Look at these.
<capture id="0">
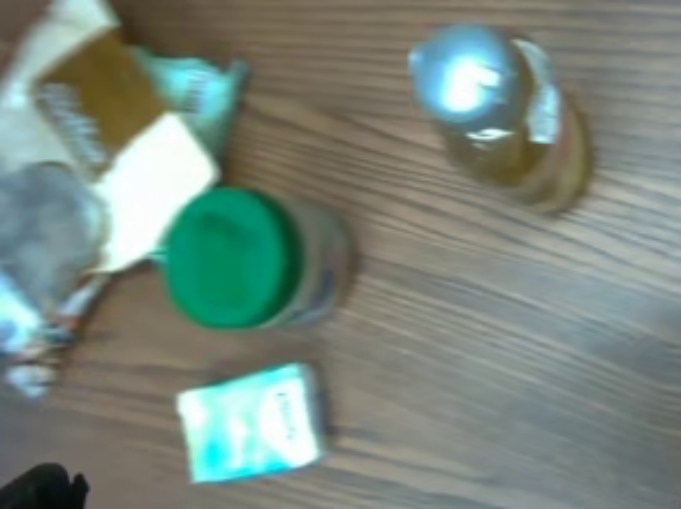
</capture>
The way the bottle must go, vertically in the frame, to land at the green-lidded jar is down.
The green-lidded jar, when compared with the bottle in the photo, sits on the left.
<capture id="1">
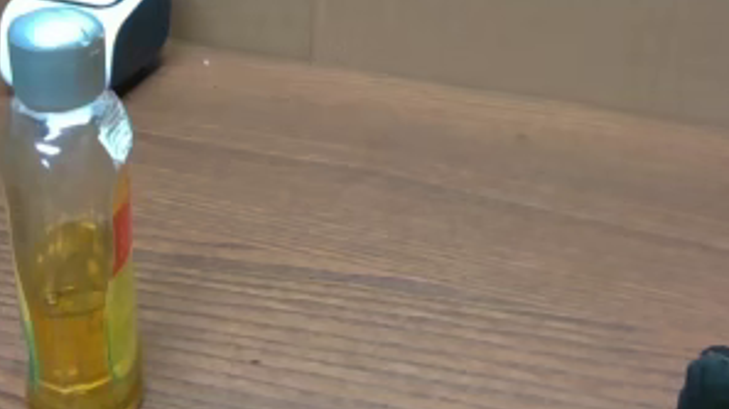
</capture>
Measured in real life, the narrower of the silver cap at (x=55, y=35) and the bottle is the silver cap.
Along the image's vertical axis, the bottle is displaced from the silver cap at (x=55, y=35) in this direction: down.
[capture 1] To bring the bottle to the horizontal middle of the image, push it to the right.
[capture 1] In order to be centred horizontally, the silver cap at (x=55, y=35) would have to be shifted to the right.
